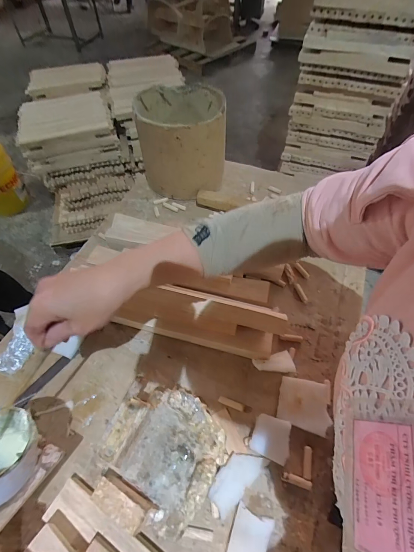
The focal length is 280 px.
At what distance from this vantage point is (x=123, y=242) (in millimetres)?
602

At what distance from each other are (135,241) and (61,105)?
112.4cm

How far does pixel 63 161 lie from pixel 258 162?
1828 millimetres

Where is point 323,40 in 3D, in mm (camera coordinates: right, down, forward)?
(449, -906, 1082)

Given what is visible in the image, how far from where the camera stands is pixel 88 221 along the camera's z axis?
1649 mm

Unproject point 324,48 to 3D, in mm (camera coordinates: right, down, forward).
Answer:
(446, -861, 1064)

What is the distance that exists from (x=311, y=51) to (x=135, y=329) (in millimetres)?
1225

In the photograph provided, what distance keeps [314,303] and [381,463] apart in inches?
15.24

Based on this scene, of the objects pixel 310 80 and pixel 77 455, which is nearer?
pixel 77 455

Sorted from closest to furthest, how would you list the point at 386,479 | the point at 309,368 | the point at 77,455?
the point at 386,479
the point at 77,455
the point at 309,368

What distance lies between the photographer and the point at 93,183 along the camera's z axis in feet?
4.924

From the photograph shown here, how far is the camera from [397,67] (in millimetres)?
1072

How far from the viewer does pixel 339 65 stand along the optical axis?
3.641 feet

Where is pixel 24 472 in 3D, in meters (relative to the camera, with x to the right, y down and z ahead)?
(-0.200, 0.215, 0.308)

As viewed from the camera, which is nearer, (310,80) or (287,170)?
(310,80)

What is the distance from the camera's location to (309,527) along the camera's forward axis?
1.173 ft

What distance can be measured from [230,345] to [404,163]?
1.139 feet

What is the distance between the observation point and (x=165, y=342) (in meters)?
0.516

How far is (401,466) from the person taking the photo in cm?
17.1

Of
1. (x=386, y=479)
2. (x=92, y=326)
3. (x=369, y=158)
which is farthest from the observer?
(x=369, y=158)

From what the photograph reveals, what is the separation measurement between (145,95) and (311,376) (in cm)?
71.7

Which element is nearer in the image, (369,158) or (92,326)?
(92,326)

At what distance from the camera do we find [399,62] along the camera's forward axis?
1059 millimetres
